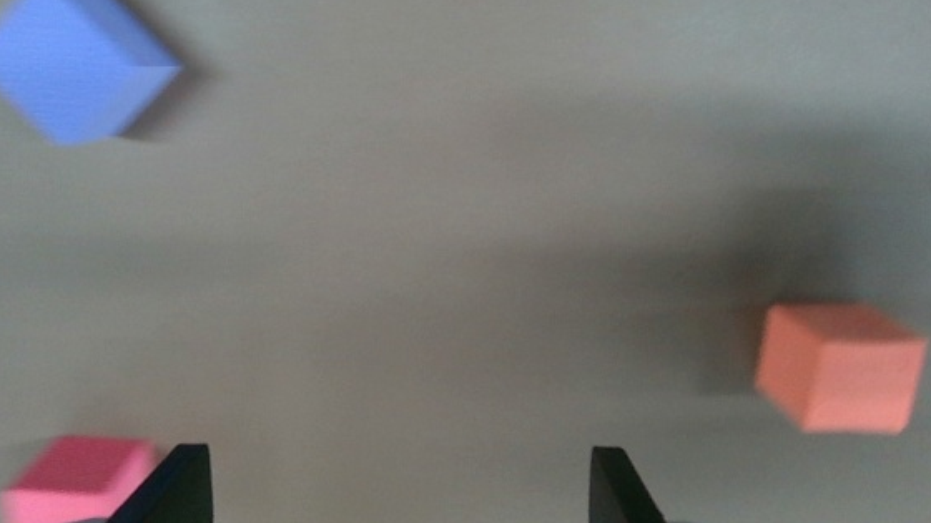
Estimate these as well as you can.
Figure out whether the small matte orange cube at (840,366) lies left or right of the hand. Right.
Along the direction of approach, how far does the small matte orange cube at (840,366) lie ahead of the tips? About 0.210 m.
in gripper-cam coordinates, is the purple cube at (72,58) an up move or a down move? Up.
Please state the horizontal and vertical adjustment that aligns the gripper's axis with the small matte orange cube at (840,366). Right by 0.245 m and down by 0.031 m.
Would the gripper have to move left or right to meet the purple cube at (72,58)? Left.
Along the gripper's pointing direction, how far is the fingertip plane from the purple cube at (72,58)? About 0.168 m.
